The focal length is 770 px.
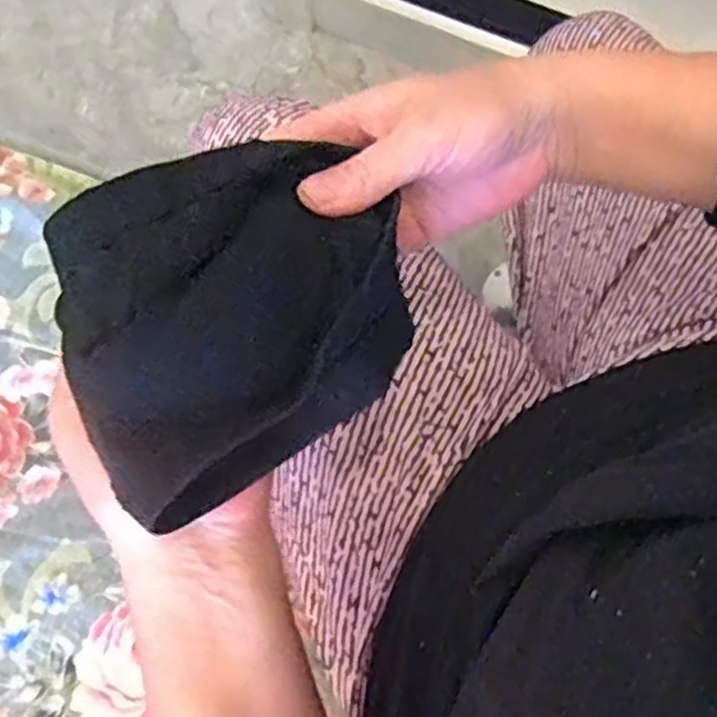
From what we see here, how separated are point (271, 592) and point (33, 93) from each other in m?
1.00

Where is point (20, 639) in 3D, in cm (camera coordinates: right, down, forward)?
(-20.0, 16.7, 46.9)

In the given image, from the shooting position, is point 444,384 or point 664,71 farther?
point 444,384

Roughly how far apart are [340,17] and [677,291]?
732mm

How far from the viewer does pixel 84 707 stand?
0.46 meters

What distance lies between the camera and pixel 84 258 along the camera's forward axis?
271mm

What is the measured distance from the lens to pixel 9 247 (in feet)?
1.73

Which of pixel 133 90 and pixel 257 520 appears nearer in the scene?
pixel 257 520

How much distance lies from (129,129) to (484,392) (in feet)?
2.75

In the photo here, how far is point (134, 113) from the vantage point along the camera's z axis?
109.3 cm

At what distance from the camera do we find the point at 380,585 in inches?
15.40

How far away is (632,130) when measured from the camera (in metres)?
0.32

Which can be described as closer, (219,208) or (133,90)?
(219,208)

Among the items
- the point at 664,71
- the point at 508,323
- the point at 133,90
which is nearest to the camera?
the point at 664,71

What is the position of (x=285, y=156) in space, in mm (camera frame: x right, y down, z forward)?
(-28, -79, 305)

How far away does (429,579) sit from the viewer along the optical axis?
1.175 ft

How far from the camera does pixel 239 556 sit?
0.29m

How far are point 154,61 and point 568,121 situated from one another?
89.0cm

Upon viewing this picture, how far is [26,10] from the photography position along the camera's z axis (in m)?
1.14

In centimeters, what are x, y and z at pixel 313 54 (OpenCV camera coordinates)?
(-6.3, -43.0, 110.4)

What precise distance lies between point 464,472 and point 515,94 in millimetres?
187

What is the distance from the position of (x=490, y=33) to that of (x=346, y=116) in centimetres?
71.2

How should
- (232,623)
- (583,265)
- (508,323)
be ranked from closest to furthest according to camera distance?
(232,623) < (583,265) < (508,323)
